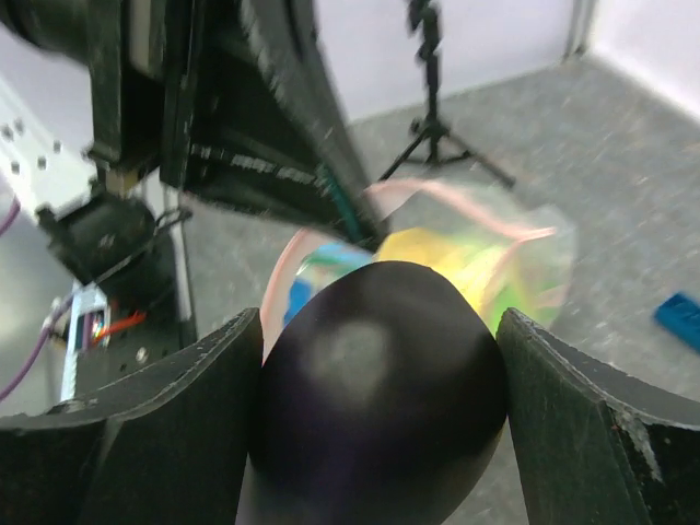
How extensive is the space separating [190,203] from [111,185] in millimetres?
498

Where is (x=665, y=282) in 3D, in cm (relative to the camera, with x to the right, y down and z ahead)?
(31.8, 2.0, 45.0)

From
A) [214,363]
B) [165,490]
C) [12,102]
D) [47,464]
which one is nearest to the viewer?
[47,464]

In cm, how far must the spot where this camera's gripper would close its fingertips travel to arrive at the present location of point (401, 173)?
49.7

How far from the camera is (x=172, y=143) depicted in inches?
6.54

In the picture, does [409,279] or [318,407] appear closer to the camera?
[318,407]

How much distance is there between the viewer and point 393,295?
0.429ft

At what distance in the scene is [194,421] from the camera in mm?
94

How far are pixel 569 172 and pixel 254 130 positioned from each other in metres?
0.522

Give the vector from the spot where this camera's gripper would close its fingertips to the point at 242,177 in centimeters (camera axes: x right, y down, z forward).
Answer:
(-5.1, -5.0, 3.5)

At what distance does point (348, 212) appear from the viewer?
18.3 cm

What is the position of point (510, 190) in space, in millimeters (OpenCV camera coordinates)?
(200, -89, 573)

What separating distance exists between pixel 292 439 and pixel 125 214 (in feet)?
1.262

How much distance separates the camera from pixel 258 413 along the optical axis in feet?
0.415

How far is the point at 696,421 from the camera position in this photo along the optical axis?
0.060 m

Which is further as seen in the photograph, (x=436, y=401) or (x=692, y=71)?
(x=692, y=71)

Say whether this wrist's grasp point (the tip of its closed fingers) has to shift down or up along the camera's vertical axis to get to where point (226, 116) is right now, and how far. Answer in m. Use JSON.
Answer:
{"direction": "up", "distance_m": 0.068}

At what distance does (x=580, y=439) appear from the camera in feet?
0.270

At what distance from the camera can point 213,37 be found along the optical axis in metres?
0.147

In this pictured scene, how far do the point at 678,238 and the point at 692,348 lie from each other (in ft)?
0.477

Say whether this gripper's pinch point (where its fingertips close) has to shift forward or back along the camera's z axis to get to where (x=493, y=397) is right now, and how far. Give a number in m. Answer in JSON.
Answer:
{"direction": "back", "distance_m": 0.025}

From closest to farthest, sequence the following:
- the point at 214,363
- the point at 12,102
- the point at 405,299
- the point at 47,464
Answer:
the point at 47,464, the point at 214,363, the point at 405,299, the point at 12,102

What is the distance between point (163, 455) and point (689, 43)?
812 mm

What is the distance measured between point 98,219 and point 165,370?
38.1 cm

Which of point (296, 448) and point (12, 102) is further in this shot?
point (12, 102)

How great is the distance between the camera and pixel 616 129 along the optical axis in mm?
625

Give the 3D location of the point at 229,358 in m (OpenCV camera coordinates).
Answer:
(-0.028, 0.023, 0.114)
